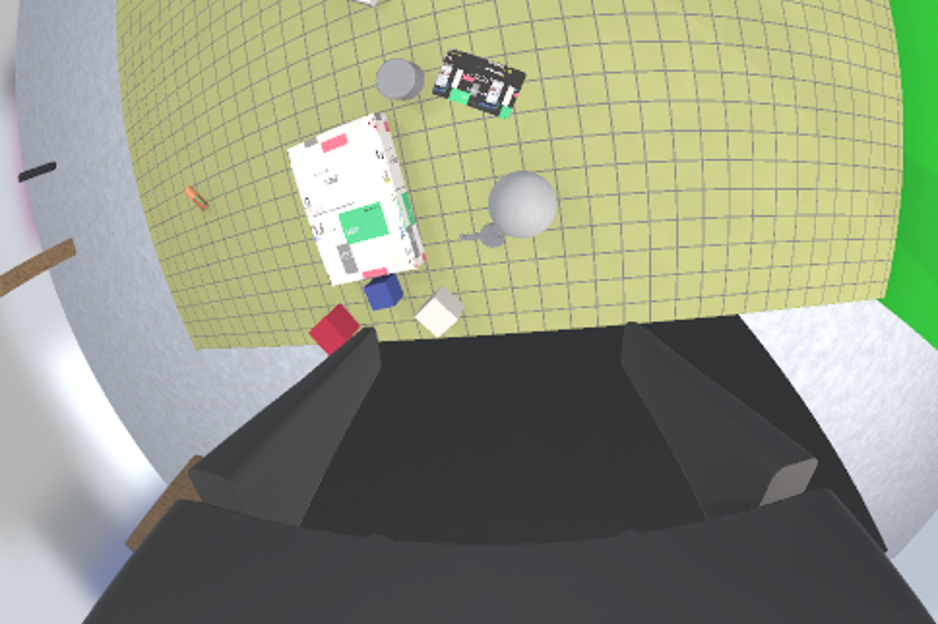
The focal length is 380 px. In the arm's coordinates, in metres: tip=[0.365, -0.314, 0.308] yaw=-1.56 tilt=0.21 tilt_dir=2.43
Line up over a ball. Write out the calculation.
Ball: pixel (522, 204)
Going straight down, the gripper lands at: (533, 211)
Error right in the picture ≈ -0.010 m
Error up in the picture ≈ 0.006 m
Picture right, in the arm's axes = (cos(yaw), sin(yaw)) = (cos(-1.56), sin(-1.56)) = (0.011, -1.000)
Picture up, in the arm's axes = (-sin(yaw), cos(yaw)) = (1.000, 0.011)
Move = error right × picture right + error up × picture up = -0.010 × (0.011, -1.000) + 0.006 × (1.000, 0.011) = (0.006, 0.010) m
New position = tip + move = (0.365, -0.314) + (0.006, 0.010) = (0.371, -0.304) m
Length of the move = √(0.006² + 0.010²) = 0.012 m
Lined up before the move (within 0.02 m)? 0.012 < 0.02, so yes
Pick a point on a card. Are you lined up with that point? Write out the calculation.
Card: pixel (479, 84)
Going straight down, the gripper lands at: (533, 211)
Error right in the picture ≈ -0.058 m
Error up in the picture ≈ 0.123 m
Picture right, in the arm's axes = (cos(yaw), sin(yaw)) = (cos(-1.56), sin(-1.56)) = (0.011, -1.000)
Picture up, in the arm's axes = (-sin(yaw), cos(yaw)) = (1.000, 0.011)
Move = error right × picture right + error up × picture up = -0.058 × (0.011, -1.000) + 0.123 × (1.000, 0.011) = (0.122, 0.059) m
New position = tip + move = (0.365, -0.314) + (0.122, 0.059) = (0.487, -0.255) m
Length of the move = √(0.122² + 0.059²) = 0.136 m
Lined up (within 0.02 m)? 0.136 ≥ 0.02, so no
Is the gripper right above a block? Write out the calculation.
Block: pixel (440, 311)
Going straight down, the gripper lands at: (533, 211)
Error right in the picture ≈ -0.102 m
Error up in the picture ≈ -0.119 m
Picture right, in the arm's axes = (cos(yaw), sin(yaw)) = (cos(-1.56), sin(-1.56)) = (0.011, -1.000)
Picture up, in the arm's axes = (-sin(yaw), cos(yaw)) = (1.000, 0.011)
Move = error right × picture right + error up × picture up = -0.102 × (0.011, -1.000) + (-0.119) × (1.000, 0.011) = (-0.120, 0.101) m
New position = tip + move = (0.365, -0.314) + (-0.120, 0.101) = (0.245, -0.213) m
Length of the move = √((-0.120)² + 0.101²) = 0.157 m
Lined up (within 0.02 m)? 0.157 ≥ 0.02, so no
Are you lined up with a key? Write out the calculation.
Key: pixel (487, 235)
Going straight down, the gripper lands at: (533, 211)
Error right in the picture ≈ -0.052 m
Error up in the picture ≈ -0.041 m
Picture right, in the arm's axes = (cos(yaw), sin(yaw)) = (cos(-1.56), sin(-1.56)) = (0.011, -1.000)
Picture up, in the arm's axes = (-sin(yaw), cos(yaw)) = (1.000, 0.011)
Move = error right × picture right + error up × picture up = -0.052 × (0.011, -1.000) + (-0.041) × (1.000, 0.011) = (-0.042, 0.052) m
New position = tip + move = (0.365, -0.314) + (-0.042, 0.052) = (0.323, -0.262) m
Length of the move = √((-0.042)² + 0.052²) = 0.067 m
Lined up (within 0.02 m)? 0.067 ≥ 0.02, so no
